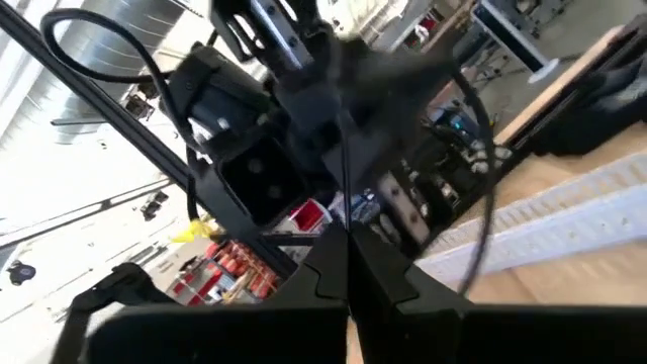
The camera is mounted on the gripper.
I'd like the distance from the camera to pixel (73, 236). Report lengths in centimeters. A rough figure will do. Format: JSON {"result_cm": 357}
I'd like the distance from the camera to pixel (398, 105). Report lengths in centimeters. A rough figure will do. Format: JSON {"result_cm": 14}
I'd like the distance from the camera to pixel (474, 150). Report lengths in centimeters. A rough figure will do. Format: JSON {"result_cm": 56}
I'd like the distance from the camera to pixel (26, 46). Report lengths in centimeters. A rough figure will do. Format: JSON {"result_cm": 62}
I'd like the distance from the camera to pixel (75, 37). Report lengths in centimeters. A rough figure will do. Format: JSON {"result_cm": 210}
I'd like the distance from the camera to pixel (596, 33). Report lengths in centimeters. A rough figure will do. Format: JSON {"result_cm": 272}
